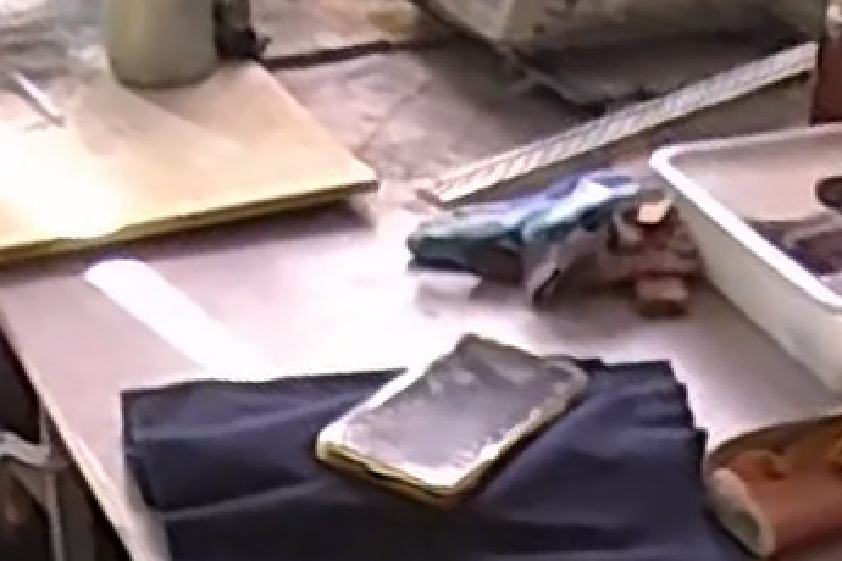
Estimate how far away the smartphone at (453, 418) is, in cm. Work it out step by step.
Opposite edges: (315, 453), (589, 377)
Actual size across the line of sight ~ 14.7 cm
Size in pixels = sqrt((589 - 315)**2 + (453 - 377)**2) = 284 px
Focal length ~ 1810 px
Distance from the camera = focal length * actual size / size in pixels = 1810 * 14.7 / 284 = 93.7 cm
